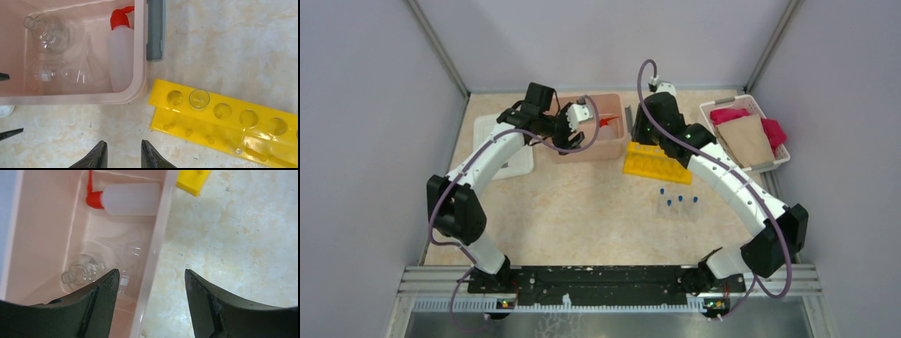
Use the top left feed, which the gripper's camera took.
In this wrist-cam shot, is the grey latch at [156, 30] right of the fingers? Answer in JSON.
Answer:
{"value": true}
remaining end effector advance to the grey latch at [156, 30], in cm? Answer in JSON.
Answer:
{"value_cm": 17.2}
